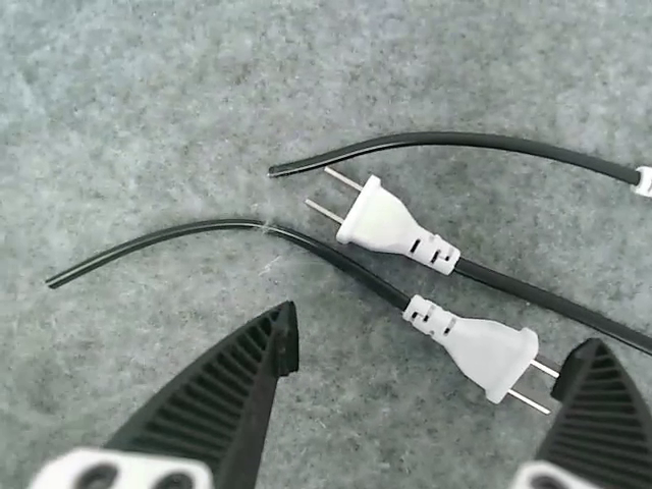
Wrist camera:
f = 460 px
Query: does the surface at x=243, y=199 sit further than 10 inches away from the lens
Return a boolean.
Result: false
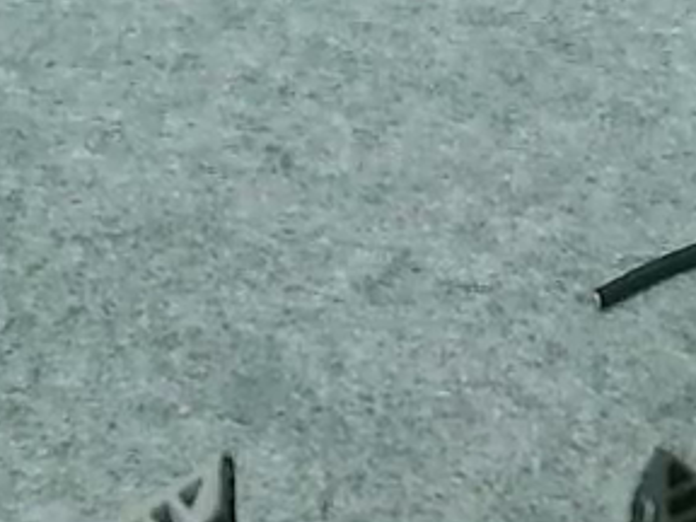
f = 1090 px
Query: does the surface at x=172, y=206 sit further than 8 inches away from the lens
Return a boolean.
Result: true
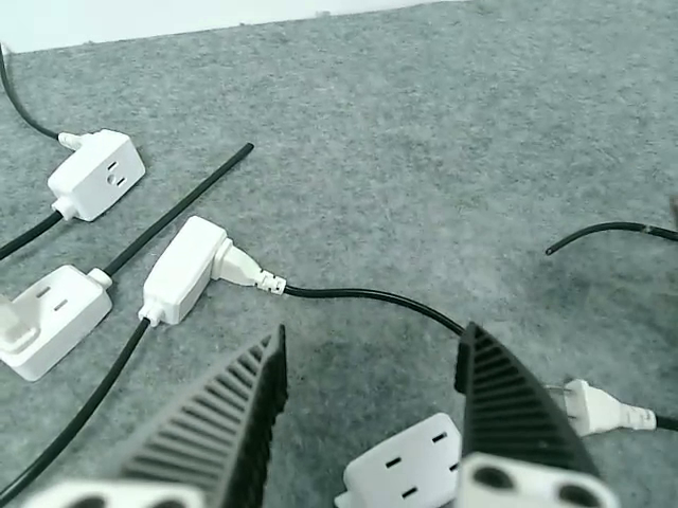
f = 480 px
Query: does the surface at x=516, y=200 sit further than 20 inches away from the lens
Return a boolean.
Result: false
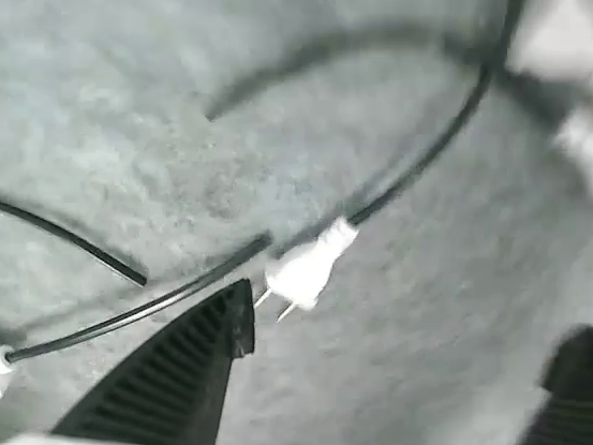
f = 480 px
Query: does the surface at x=257, y=183 sit further than 3.6 inches away from the lens
Return a boolean.
Result: true
